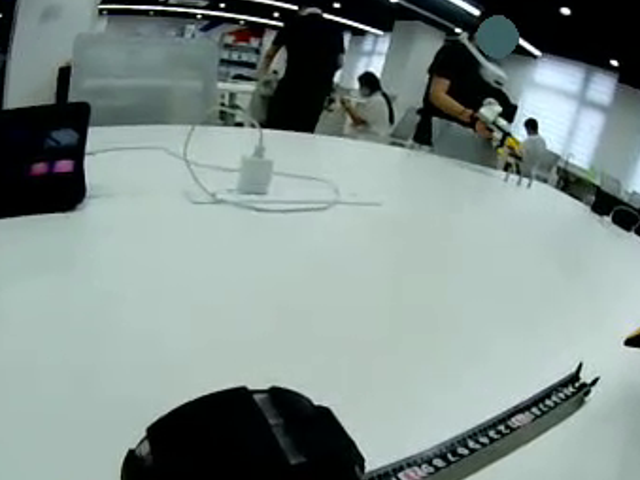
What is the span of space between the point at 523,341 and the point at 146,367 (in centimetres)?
33.2

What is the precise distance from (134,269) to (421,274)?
11.70 inches

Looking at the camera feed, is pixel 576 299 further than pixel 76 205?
Yes

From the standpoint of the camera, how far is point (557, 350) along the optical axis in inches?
13.39

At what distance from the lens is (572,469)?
0.196 m

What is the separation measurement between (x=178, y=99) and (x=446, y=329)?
1040 millimetres

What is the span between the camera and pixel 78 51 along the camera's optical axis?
0.863m

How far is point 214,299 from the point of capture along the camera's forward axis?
310mm

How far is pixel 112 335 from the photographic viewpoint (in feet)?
0.808

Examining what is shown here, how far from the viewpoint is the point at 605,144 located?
454.5 centimetres

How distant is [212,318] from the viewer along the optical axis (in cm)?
28.8

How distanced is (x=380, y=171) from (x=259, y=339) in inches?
28.12

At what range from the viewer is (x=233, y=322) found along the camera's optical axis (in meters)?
0.290

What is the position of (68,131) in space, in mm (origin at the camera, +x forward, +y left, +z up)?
(422, 316, 150)

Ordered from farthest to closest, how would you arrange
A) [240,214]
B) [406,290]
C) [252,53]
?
[252,53], [240,214], [406,290]

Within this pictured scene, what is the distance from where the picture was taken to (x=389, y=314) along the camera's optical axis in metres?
0.341

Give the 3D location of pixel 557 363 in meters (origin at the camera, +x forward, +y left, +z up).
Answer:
(0.316, -0.224, -0.110)

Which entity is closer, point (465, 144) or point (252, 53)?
point (465, 144)

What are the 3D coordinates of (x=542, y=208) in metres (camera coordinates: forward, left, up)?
(1.092, -0.673, 0.119)

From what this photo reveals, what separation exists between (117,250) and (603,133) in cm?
614.9

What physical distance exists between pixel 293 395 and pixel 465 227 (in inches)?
23.38

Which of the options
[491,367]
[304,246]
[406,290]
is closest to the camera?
[491,367]

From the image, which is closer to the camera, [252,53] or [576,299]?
[576,299]
